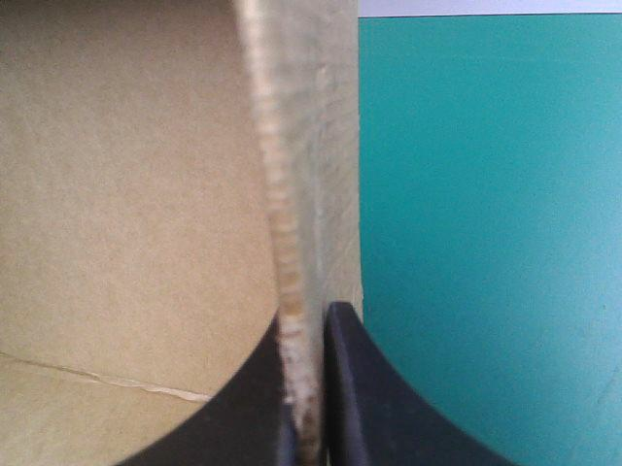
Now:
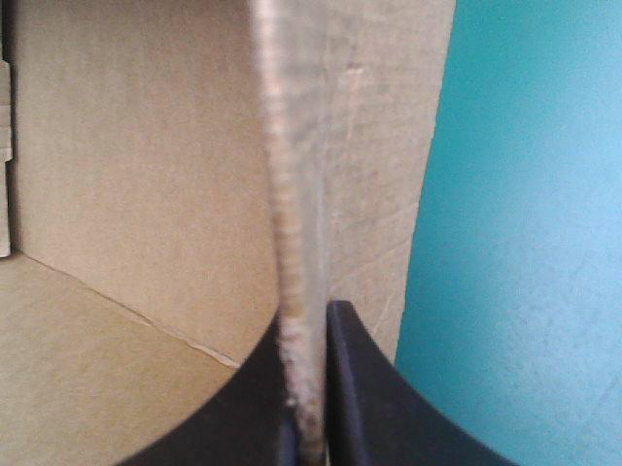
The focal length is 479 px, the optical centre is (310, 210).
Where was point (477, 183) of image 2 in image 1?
[445, 264]
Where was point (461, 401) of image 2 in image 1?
out of view
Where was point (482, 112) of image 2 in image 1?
[448, 200]
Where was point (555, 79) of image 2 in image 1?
[509, 169]
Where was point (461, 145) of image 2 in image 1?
[431, 230]
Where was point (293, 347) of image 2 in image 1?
moved
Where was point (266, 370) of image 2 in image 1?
on the gripper
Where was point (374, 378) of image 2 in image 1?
on the gripper
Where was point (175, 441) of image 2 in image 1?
on the gripper
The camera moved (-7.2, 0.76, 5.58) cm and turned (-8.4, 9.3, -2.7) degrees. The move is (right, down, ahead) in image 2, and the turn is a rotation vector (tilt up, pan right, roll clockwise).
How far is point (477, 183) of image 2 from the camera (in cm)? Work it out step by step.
Match in image 1: (445, 264)
Lens distortion: small
Without the rotation = (445, 264) rotated by (8.4, -9.3, 2.7) degrees = (362, 197)
Parallax in x = 362 - 477 = -115 px
Pixels from centre = 362 - 310 = 52 px
Depth = (focal length * move right - pixels from centre * move ahead) / parallax = (479 * (-7.2) - 52 * 5.58) / (-115) = (-3448.8 - 290.16) / (-115) = -3738.96 / (-115) = 32.5 cm
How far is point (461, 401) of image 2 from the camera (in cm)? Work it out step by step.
Match in image 1: out of view, so can't triangulate
Depth by eye ~ 29.2 cm
